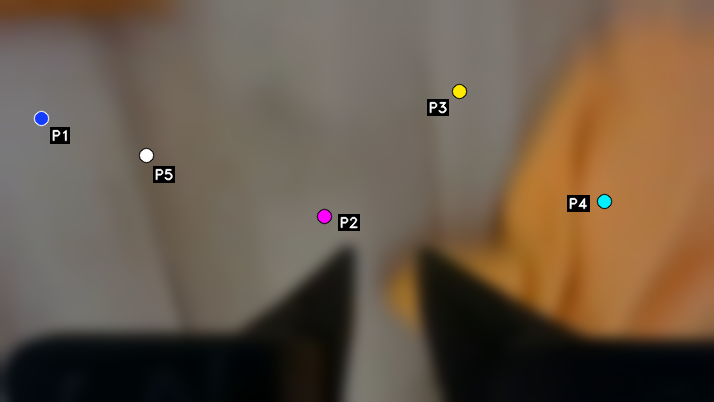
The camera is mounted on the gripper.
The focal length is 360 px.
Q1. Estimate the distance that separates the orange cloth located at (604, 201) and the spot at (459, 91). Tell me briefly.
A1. About 10.0 centimetres, straight-line.

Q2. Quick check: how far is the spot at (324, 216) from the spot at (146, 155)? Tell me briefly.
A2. It comes to 8.4 centimetres.

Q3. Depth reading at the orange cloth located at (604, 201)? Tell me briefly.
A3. Roughly 19.5 centimetres from the viewpoint.

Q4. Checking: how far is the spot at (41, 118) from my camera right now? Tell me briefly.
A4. It's about 14.5 centimetres away.

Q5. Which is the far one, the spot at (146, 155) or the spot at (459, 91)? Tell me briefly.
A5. It would be the spot at (459, 91).

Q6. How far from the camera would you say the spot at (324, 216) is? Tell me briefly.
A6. Approximately 18.3 centimetres.

